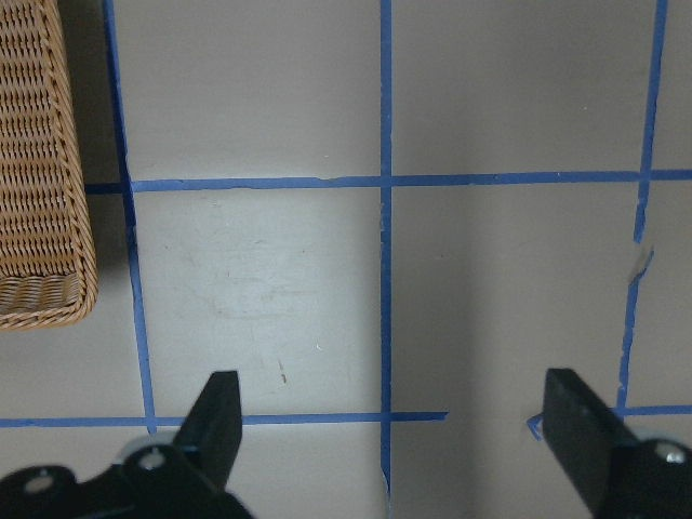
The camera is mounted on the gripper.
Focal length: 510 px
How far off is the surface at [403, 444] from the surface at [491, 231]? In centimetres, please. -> 23.4 centimetres
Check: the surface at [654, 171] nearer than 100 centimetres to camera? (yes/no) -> yes
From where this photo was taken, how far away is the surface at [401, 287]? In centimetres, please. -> 48.5 centimetres
